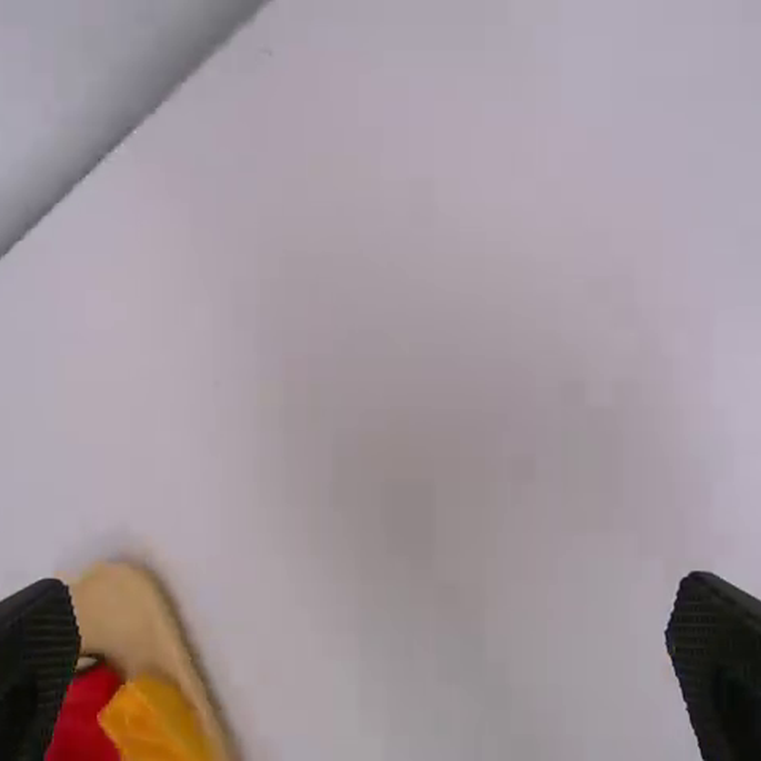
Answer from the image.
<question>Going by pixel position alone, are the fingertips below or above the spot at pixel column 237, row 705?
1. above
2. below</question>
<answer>1</answer>
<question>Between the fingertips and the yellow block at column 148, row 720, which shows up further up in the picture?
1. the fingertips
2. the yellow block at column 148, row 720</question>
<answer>1</answer>
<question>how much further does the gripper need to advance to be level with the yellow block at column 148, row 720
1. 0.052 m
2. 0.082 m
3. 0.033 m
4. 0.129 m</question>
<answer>4</answer>
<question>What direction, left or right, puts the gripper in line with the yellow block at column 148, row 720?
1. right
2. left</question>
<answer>2</answer>
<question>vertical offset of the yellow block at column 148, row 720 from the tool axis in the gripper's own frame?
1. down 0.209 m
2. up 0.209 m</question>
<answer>1</answer>
